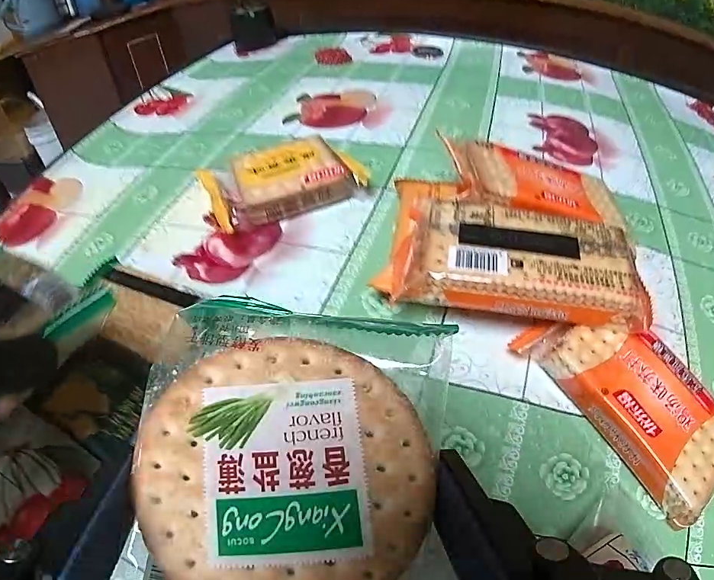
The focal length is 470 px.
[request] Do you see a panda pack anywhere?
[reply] no
[request] Say whether the spot at column 599, row 430 is located less than 70 millimeters from the camera that shot this.
[reply] no
